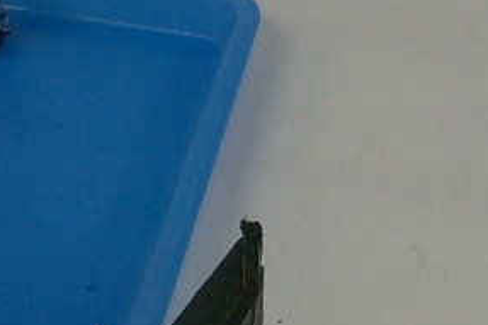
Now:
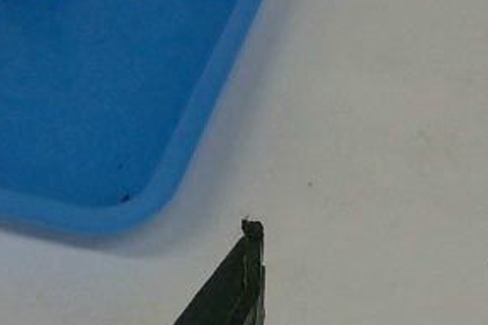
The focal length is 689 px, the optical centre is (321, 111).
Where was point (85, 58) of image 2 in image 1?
[35, 151]
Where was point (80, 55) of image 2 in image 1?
[29, 147]
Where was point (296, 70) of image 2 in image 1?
[280, 160]
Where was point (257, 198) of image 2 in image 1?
out of view
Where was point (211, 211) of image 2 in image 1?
out of view
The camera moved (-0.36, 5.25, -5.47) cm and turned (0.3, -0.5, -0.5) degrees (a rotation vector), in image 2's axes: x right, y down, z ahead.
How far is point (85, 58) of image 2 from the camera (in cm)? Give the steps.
Same point in image 1: (35, 151)
Lens distortion: small
Without the rotation = (35, 151) rotated by (-0.3, 0.5, 0.5) degrees = (42, 152)
Shift in y = 152 - 58 = 94 px
Pixels from centre = 152 - 111 = 41 px
Depth = (focal length · move down - pixels from centre · move ahead) / shift = (689 · 5.25 - 41 · (-5.47)) / 94 = (3617.25 - (-224.27)) / 94 = 3841.52 / 94 = 40.9 cm
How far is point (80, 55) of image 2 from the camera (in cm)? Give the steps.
Same point in image 1: (29, 147)
Lens distortion: small
Without the rotation = (29, 147) rotated by (-0.3, 0.5, 0.5) degrees = (36, 148)
Shift in y = 148 - 55 = 93 px
Pixels from centre = 148 - 111 = 37 px
Depth = (focal length · move down - pixels from centre · move ahead) / shift = (689 · 5.25 - 37 · (-5.47)) / 93 = (3617.25 - (-202.39)) / 93 = 3819.64 / 93 = 41.1 cm
